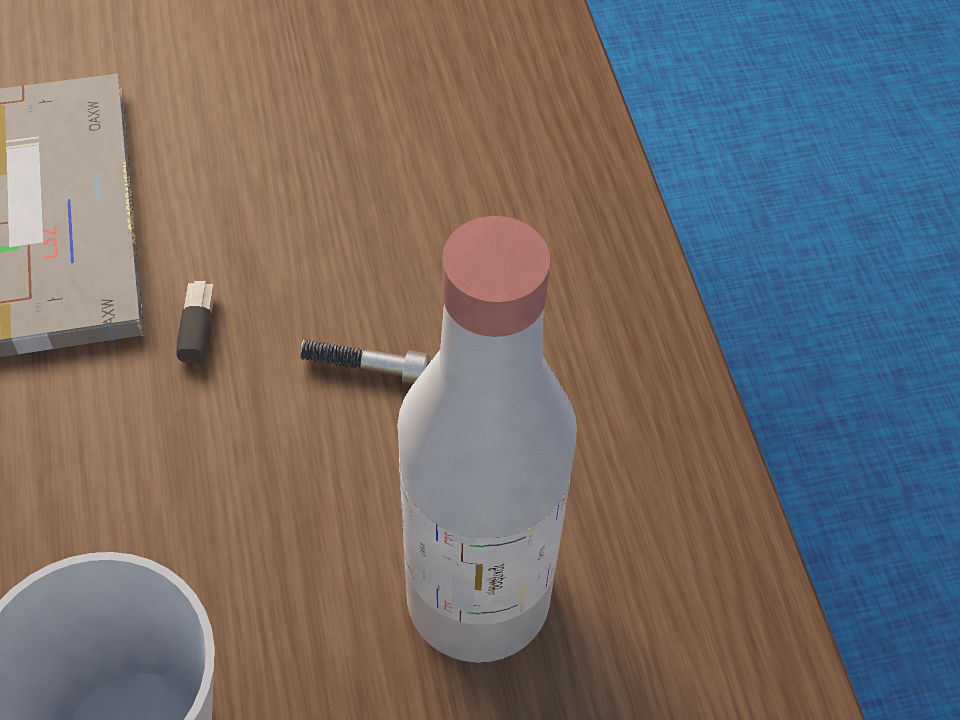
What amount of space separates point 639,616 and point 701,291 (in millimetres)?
1179

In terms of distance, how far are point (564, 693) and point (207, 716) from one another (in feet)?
0.48

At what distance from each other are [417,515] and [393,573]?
11.4 cm

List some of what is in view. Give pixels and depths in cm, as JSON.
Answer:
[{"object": "plug", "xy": [195, 323], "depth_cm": 63.6}, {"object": "bolt", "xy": [367, 359], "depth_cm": 62.9}]

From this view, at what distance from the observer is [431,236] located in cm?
68.3

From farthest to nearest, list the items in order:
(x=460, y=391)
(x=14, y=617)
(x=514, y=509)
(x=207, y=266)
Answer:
(x=207, y=266) > (x=14, y=617) > (x=514, y=509) > (x=460, y=391)

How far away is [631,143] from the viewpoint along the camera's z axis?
0.72m

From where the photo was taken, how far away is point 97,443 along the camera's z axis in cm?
61.6

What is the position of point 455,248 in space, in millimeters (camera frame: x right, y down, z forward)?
(-7, -31, 389)

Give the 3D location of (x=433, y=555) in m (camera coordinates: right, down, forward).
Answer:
(-0.016, 0.069, 0.493)

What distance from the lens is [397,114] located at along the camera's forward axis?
2.384ft

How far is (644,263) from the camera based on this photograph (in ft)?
2.22

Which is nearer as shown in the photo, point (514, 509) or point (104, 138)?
point (514, 509)

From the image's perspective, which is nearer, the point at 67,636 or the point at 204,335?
the point at 67,636

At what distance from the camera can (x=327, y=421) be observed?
24.60 inches

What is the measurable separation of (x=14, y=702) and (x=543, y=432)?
22.0 cm

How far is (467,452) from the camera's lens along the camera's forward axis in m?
0.44

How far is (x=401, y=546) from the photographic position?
592mm
